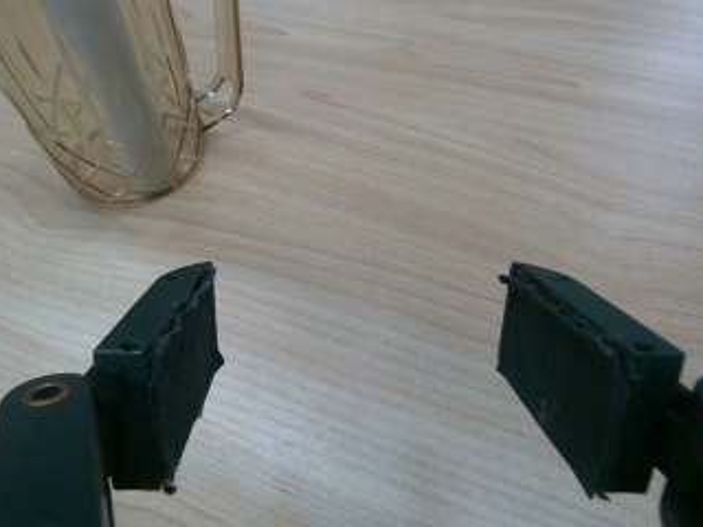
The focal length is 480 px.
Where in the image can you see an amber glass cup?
(104, 110)

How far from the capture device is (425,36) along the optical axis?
0.298 meters

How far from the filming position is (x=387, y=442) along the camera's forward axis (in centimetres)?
15.9

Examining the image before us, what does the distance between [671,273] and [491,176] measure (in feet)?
0.270

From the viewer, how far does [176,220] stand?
0.697 feet

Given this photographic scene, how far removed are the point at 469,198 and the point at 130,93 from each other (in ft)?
0.490

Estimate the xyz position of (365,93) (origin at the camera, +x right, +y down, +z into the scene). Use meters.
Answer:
(0.007, -0.094, 0.265)

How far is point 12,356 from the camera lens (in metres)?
0.173

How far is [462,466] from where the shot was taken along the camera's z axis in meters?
0.156

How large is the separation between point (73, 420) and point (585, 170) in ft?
0.770

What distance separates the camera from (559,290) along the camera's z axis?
89 millimetres

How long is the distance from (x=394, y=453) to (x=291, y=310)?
65 millimetres

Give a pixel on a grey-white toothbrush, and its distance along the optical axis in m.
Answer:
[113, 77], 0.170 m

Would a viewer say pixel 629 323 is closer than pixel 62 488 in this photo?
No

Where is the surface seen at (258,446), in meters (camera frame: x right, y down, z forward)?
(-0.031, 0.061, 0.157)

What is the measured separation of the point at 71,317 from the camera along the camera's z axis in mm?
183

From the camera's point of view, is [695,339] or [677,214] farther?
[677,214]

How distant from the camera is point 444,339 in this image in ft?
0.594

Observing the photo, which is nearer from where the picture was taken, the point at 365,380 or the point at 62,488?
the point at 62,488
